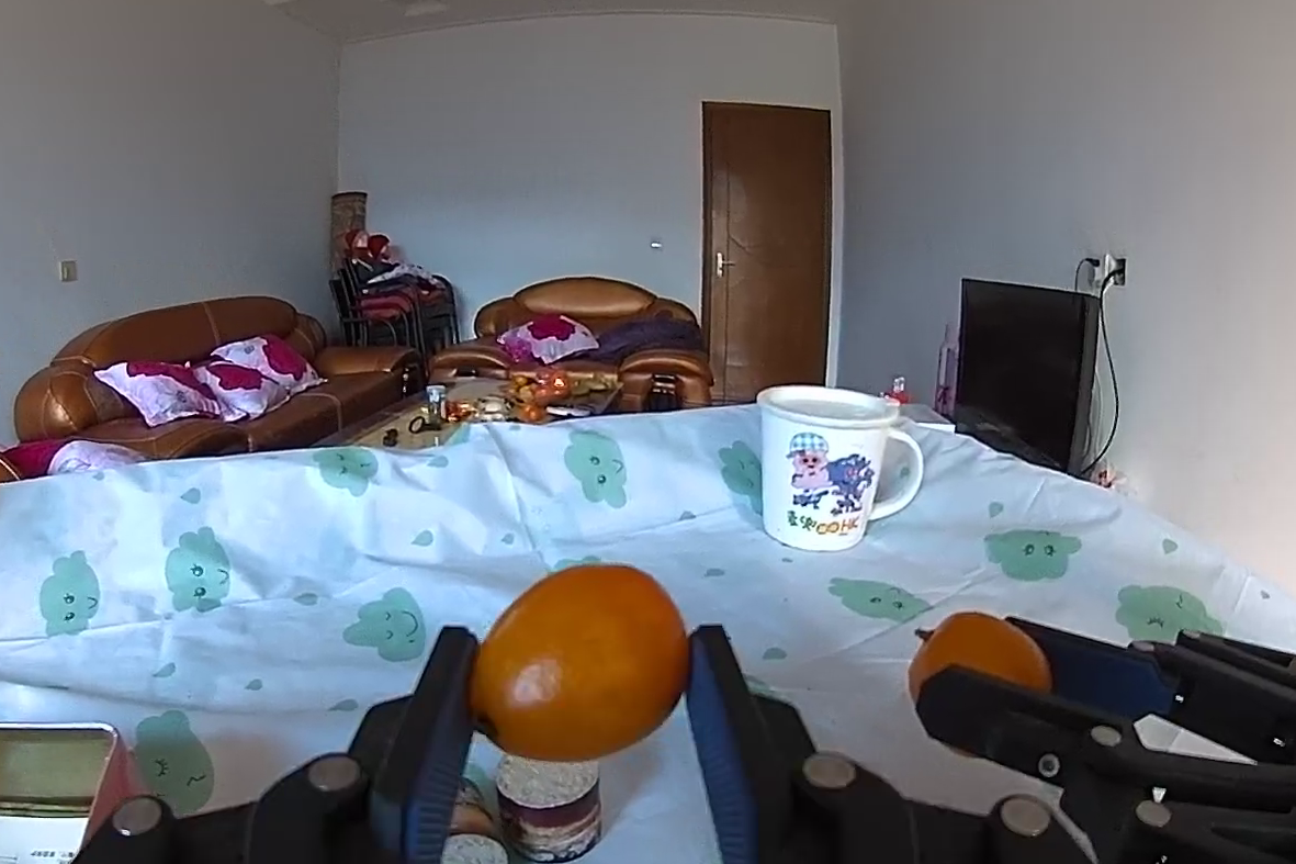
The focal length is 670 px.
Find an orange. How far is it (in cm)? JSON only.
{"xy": [585, 663], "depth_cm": 10.5}
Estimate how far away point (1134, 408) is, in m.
1.217
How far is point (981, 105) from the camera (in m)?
1.894
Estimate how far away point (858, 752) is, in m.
0.240
